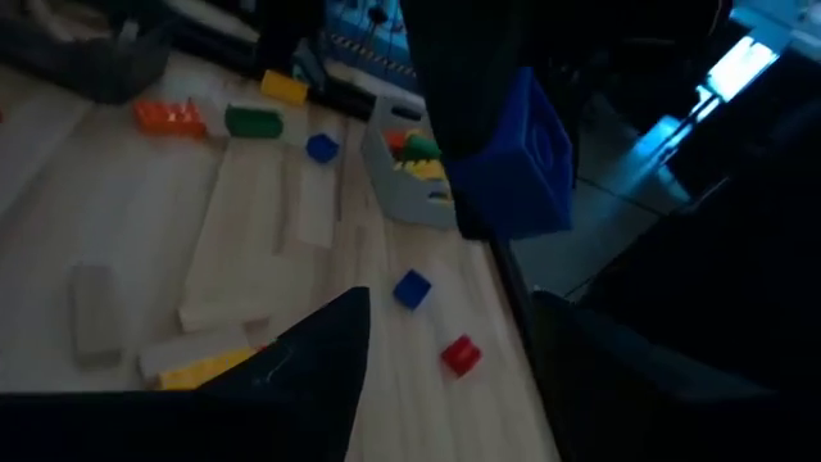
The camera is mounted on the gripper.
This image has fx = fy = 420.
quick check: the small blue block seen at (x=412, y=289) to the left of gripper?
(A) No
(B) Yes
B
which way should the gripper go, right or left, to line up with the red block seen at (x=459, y=354)?
(A) left
(B) right
B
